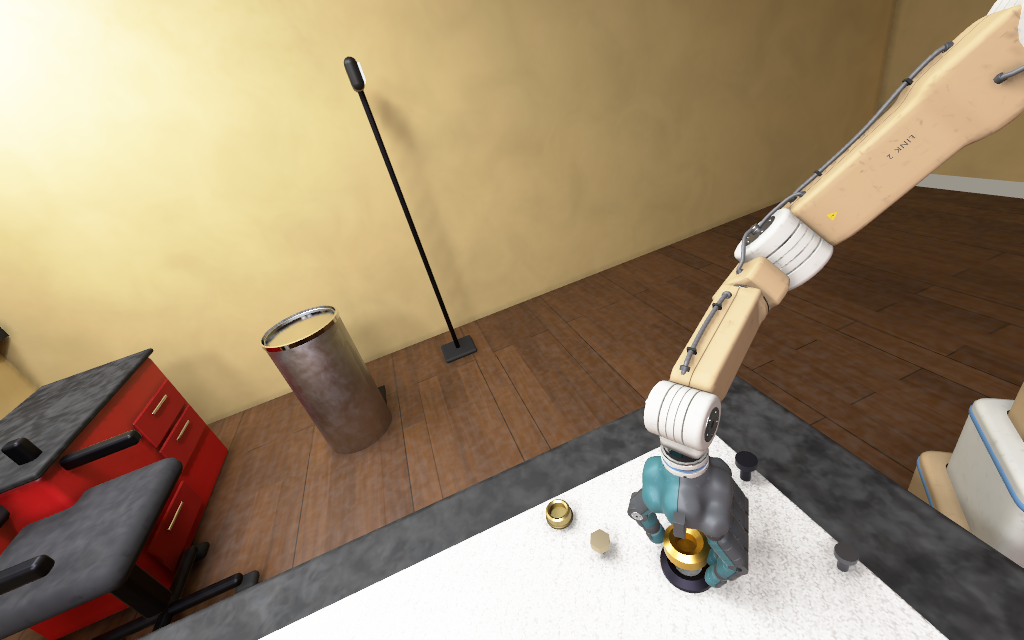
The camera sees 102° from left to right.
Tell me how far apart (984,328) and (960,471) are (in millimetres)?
1547

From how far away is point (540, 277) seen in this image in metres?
3.13

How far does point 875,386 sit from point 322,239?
291.2 centimetres

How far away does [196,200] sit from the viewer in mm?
2255

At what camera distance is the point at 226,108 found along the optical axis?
2.13 meters

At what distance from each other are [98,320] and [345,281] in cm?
133.1

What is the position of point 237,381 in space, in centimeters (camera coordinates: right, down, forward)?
(-181.3, 40.6, 273.0)

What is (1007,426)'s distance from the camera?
77.8 centimetres

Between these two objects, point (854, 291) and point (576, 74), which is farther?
point (576, 74)

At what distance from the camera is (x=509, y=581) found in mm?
712

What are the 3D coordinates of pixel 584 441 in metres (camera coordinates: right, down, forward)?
(0.166, 0.279, 0.948)

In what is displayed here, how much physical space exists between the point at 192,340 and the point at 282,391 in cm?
61.5

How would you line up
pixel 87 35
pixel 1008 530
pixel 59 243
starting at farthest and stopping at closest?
pixel 59 243 → pixel 87 35 → pixel 1008 530

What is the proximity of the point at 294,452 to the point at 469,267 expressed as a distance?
156.1 cm

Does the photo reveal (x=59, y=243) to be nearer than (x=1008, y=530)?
No

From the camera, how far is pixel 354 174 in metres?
2.44

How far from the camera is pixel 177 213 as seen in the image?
2.25m

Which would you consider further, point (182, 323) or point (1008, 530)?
point (182, 323)

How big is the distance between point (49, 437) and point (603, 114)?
3210 millimetres

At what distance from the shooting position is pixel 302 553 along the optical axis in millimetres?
1736

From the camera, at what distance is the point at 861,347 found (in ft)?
6.37

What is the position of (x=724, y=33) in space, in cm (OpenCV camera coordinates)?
(143.9, -194.0, 279.9)

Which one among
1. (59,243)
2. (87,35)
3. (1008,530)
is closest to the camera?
(1008,530)
